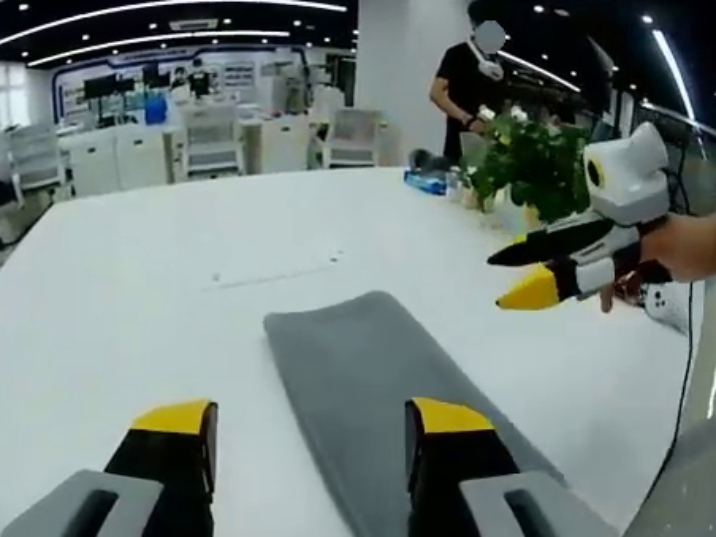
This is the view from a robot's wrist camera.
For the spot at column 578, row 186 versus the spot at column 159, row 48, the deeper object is the spot at column 159, row 48.
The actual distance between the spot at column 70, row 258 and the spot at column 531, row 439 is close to 791 millimeters.
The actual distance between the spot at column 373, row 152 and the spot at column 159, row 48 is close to 5073 millimeters.
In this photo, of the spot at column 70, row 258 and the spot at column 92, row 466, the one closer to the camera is the spot at column 92, row 466.
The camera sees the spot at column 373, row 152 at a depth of 2779 millimeters.
